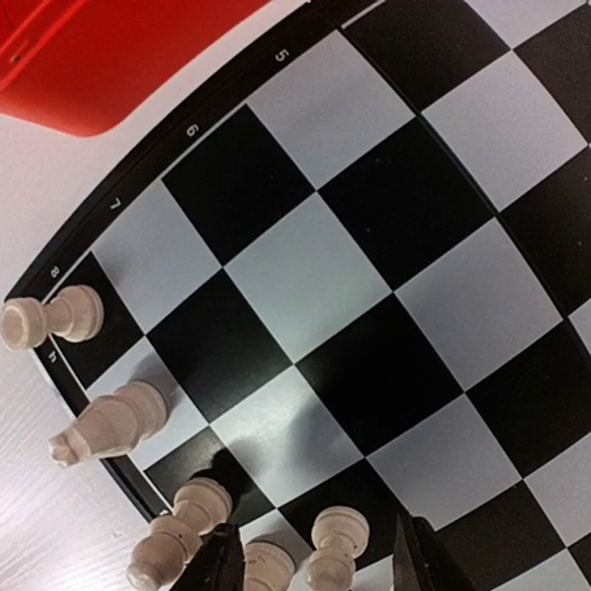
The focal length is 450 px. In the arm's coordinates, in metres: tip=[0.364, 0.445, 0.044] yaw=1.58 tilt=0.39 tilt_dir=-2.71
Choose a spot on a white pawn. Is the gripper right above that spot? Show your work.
White pawn: pixel (335, 552)
Where the gripper would land: (334, 491)
Error right in the picture: about 0.003 m
Error up in the picture: about -0.010 m
Picture right, in the arm's axes = (cos(yaw), sin(yaw)) = (cos(1.58), sin(1.58)) = (-0.009, 1.000)
Picture up, in the arm's axes = (-sin(yaw), cos(yaw)) = (-1.000, -0.009)
Move = error right * picture right + error up * picture up = 0.003 * (-0.009, 1.000) + (-0.010) * (-1.000, -0.009) = (0.010, 0.003) m
Goal = tip + move = (0.364, 0.445) + (0.010, 0.003) = (0.374, 0.448) m
Length of the move = sqrt(0.010^2 + 0.003^2) = 0.010 m
Lined up (within 0.02 m)? 0.010 < 0.02, so yes
